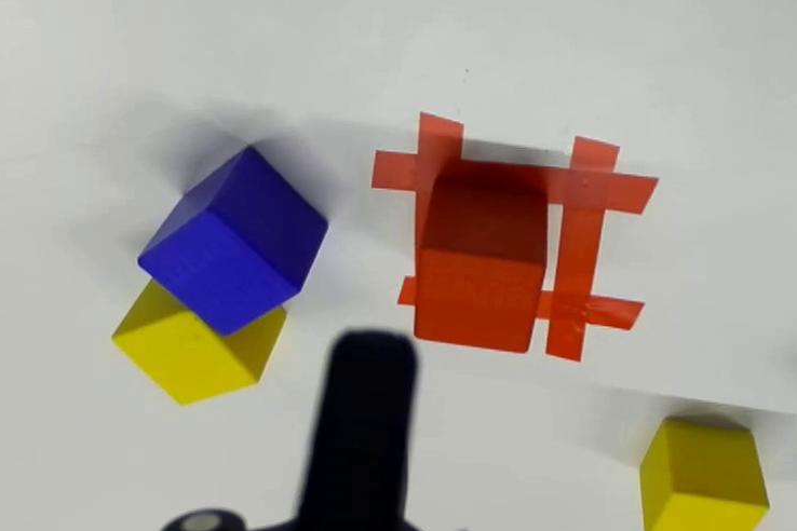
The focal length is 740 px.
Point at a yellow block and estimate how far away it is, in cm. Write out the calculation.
Pixel: (201, 364)
Opposite edges: (116, 331), (266, 363)
Span in pixels = √((266 - 116)² + (363 - 331)²) = 153 px
Physical span ≈ 6.6 cm
Distance from the camera = focal length × physical span / span in pixels = 740 × 6.6 / 153 = 31.9 cm
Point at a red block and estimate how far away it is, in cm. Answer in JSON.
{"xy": [480, 258], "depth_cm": 27.6}
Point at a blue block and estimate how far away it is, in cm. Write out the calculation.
Pixel: (230, 250)
Opposite edges: (182, 303), (295, 190)
Span in pixels = √((295 - 182)² + (303 - 190)²) = 160 px
Physical span ≈ 6.8 cm
Distance from the camera = focal length × physical span / span in pixels = 740 × 6.8 / 160 = 31.4 cm
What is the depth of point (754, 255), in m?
0.327
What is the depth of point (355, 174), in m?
0.320
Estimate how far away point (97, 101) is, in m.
0.309
